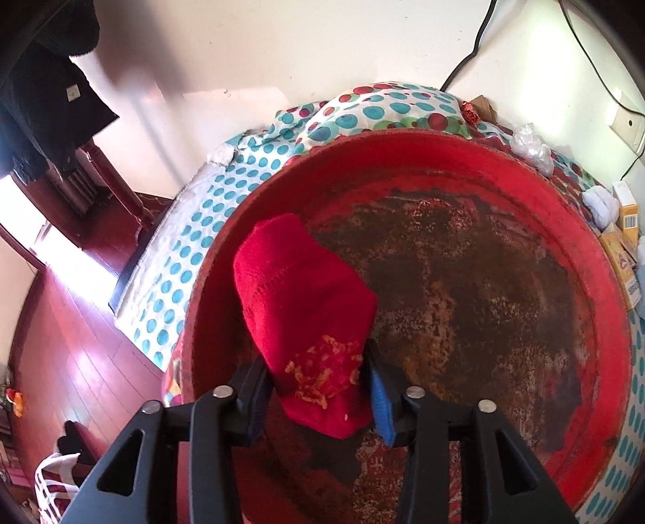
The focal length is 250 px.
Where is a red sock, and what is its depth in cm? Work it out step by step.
Pixel: (302, 298)
Edge pixels: (257, 349), (376, 297)
Apparent size = √((376 − 257)² + (349 − 297)²) = 130 px
Actual size ≈ 5.6 cm
Depth = focal length × actual size / apparent size = 250 × 5.6 / 130 = 10.8 cm
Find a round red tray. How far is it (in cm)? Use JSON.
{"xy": [444, 149], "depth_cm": 17.9}
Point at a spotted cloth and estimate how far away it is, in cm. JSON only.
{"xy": [250, 173], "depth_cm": 45.7}
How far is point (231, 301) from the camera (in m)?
0.135
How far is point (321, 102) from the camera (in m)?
0.372
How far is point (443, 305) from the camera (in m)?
0.141
